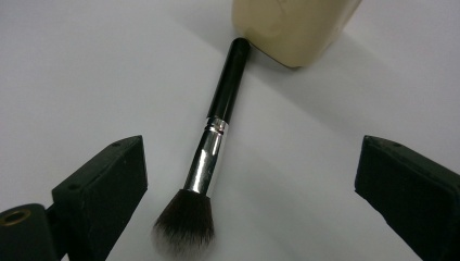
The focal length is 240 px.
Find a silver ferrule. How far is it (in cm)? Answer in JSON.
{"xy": [200, 182], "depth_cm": 14.0}
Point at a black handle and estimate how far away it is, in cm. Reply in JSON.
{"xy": [220, 109], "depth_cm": 16.1}
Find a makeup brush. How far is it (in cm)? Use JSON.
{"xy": [182, 232], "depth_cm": 12.6}
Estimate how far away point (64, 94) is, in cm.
17.7
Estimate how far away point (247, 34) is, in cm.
19.0
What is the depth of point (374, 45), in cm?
21.2
